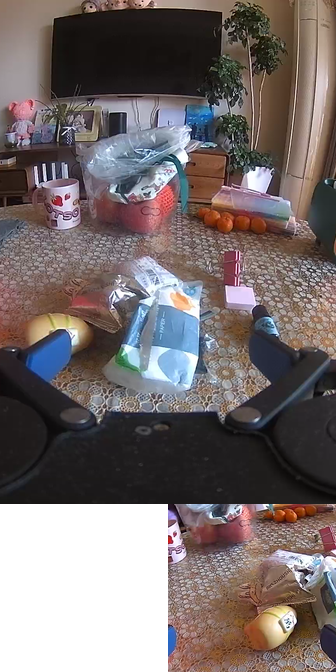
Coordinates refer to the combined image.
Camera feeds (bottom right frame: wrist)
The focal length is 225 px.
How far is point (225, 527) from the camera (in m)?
0.545
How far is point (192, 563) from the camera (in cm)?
53.0
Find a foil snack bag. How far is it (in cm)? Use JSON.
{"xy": [282, 588], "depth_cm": 32.1}
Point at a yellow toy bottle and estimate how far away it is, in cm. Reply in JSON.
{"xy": [271, 626], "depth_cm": 26.4}
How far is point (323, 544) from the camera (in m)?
0.474
